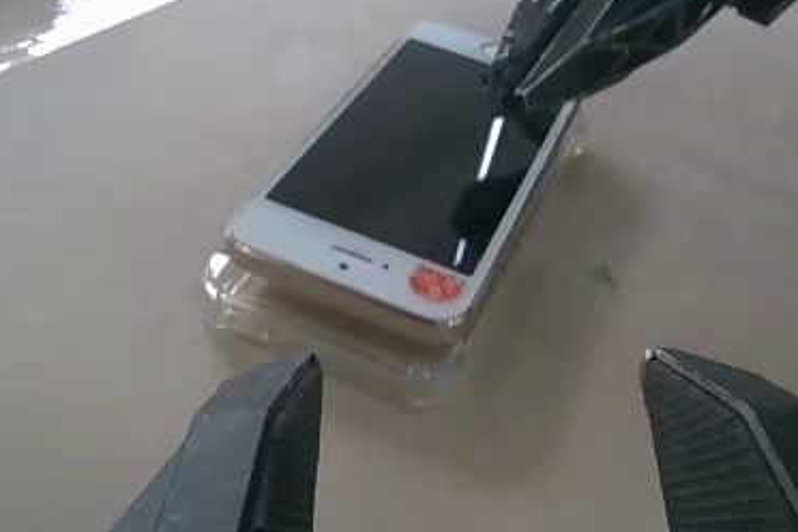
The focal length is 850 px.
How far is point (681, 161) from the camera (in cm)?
24.0
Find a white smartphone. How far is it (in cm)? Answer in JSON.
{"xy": [393, 215], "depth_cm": 18.9}
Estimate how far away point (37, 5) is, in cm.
24.1
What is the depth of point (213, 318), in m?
0.174
